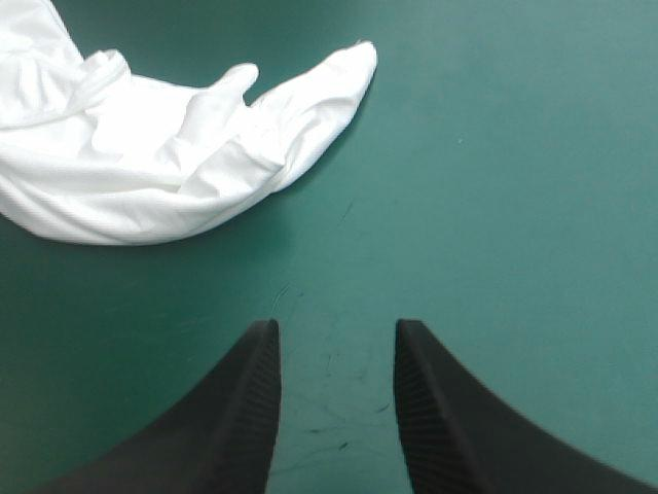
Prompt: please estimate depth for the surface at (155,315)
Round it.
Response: From where the picture was taken, the surface at (155,315) is about 35cm away.

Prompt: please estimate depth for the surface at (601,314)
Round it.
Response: From where the picture was taken, the surface at (601,314) is about 35cm away.

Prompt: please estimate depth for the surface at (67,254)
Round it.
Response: From where the picture was taken, the surface at (67,254) is about 37cm away.

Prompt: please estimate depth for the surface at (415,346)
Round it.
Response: From where the picture was taken, the surface at (415,346) is about 10cm away.

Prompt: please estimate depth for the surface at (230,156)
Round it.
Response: From where the picture was taken, the surface at (230,156) is about 34cm away.

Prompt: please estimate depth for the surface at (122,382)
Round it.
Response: From where the picture was taken, the surface at (122,382) is about 33cm away.

